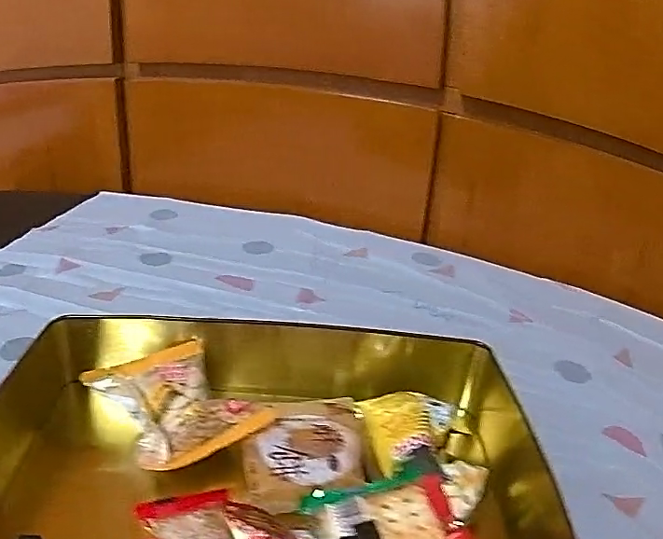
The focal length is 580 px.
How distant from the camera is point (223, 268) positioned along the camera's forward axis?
51.1 cm

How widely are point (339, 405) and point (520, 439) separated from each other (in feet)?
0.35

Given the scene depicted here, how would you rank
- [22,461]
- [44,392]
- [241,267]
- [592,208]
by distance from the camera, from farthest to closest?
[592,208], [241,267], [44,392], [22,461]

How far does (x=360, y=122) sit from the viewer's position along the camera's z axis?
0.61 m

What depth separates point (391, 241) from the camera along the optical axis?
60.2cm

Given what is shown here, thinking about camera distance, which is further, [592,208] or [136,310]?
[592,208]

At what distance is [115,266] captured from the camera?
49.9 cm

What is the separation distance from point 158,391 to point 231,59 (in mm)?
447

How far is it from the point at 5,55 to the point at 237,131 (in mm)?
367

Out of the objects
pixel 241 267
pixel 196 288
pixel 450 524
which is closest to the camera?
pixel 450 524

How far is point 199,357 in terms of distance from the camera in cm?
33.6

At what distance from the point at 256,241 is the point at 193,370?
0.26m

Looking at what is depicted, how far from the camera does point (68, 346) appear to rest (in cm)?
33.2

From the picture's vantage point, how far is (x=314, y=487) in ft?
0.85

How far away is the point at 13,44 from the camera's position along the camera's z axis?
0.67 m

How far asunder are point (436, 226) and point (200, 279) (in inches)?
10.93

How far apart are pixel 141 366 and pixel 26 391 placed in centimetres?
6.9

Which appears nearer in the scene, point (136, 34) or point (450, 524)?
point (450, 524)

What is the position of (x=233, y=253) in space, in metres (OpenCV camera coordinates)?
(-0.093, -0.016, 0.544)

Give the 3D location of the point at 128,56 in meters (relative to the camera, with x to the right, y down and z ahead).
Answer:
(-0.232, -0.274, 0.647)

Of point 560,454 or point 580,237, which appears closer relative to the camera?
point 560,454

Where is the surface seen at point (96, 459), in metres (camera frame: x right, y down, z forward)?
(-0.129, 0.104, 0.285)

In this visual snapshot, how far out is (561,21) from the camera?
1.662 feet
